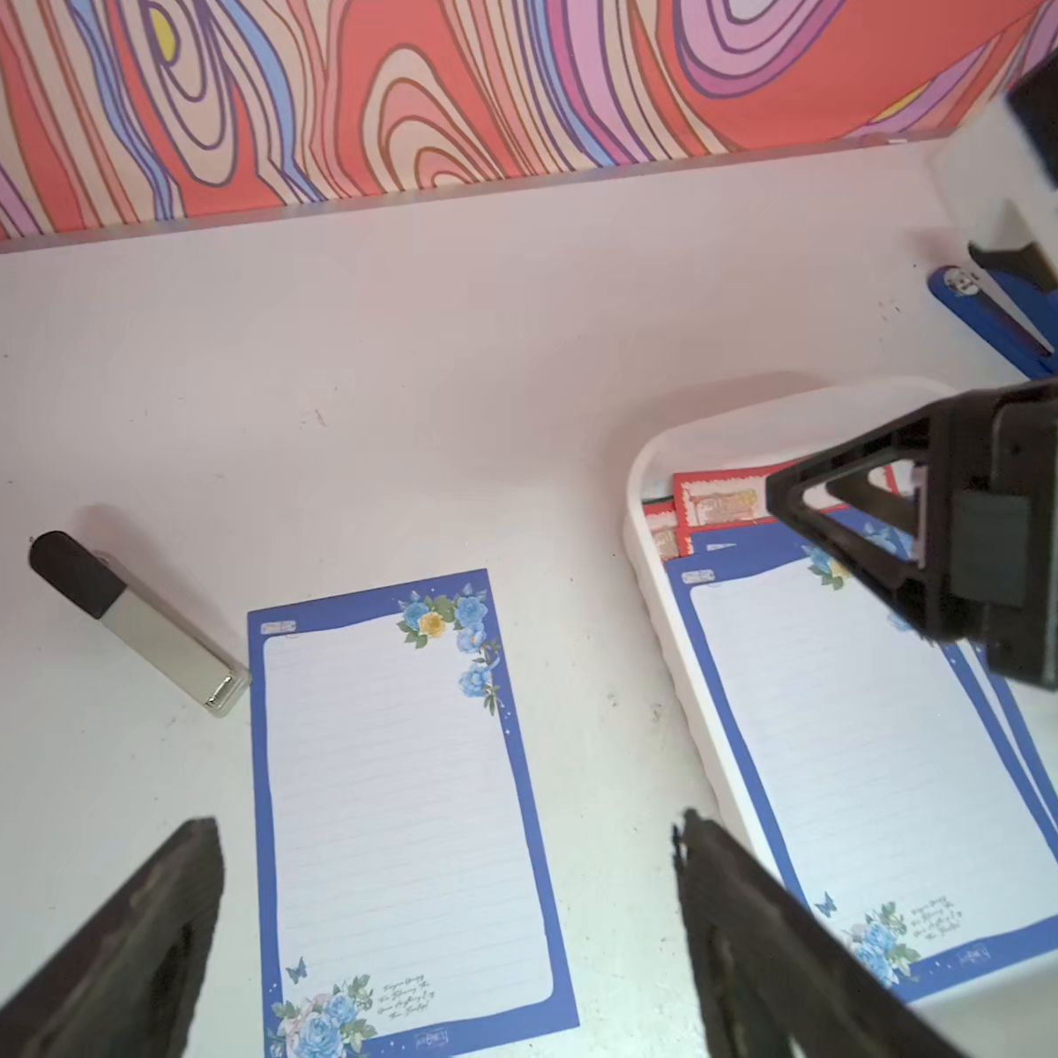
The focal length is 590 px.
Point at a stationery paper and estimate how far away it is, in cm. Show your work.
Position in the image: (407, 912)
Edges: (257, 851), (533, 799)
Span in pixels = √((533 − 257)² + (851 − 799)²) = 281 px
Physical span ≈ 16.7 cm
Distance from the camera = focal length × physical span / span in pixels = 590 × 16.7 / 281 = 35.1 cm
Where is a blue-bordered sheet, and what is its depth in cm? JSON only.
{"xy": [877, 755], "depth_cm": 36.3}
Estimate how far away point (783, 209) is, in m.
0.56
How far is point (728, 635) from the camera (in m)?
0.39
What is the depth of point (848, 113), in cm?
61.0
